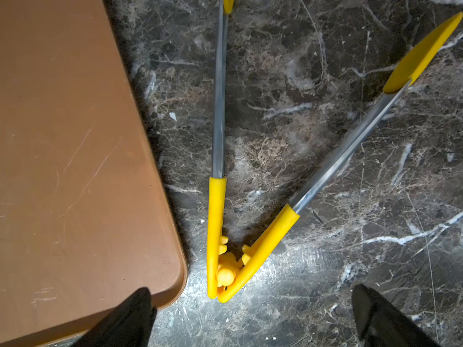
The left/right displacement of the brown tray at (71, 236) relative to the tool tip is 17.0 cm left.
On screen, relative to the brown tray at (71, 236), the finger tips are lower.
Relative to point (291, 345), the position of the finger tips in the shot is higher.
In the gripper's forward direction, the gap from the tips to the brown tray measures 8.5 cm.
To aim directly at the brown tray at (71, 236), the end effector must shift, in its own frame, down.
